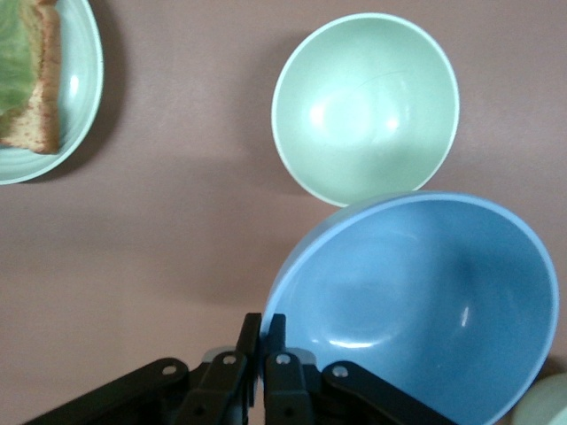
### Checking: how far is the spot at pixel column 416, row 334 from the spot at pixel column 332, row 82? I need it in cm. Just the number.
19.9

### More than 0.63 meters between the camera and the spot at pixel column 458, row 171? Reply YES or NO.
NO

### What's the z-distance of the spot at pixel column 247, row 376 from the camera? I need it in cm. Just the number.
12.2

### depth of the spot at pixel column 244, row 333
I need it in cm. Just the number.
14.1

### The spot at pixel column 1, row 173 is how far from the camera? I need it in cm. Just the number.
28.2

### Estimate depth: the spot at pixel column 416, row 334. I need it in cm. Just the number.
19.3

